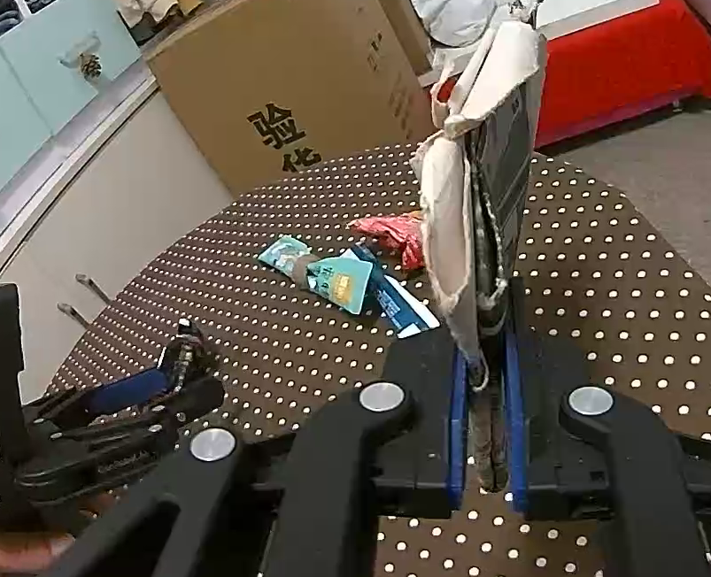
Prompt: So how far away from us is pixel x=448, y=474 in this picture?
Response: 74 mm

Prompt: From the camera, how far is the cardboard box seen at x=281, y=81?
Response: 1050 mm

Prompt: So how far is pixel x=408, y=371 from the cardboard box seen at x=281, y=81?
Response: 1055 mm

